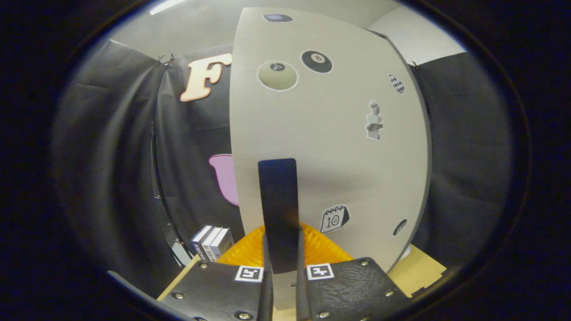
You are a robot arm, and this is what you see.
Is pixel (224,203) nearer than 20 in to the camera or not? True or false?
false
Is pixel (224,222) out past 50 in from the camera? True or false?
false
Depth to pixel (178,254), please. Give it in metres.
0.567 m from the camera.
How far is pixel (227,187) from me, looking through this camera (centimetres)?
It's 64.8 cm away.
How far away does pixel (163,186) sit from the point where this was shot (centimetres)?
That's 61.8 cm.
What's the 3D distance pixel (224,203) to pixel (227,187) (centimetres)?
About 9.1 cm apart.
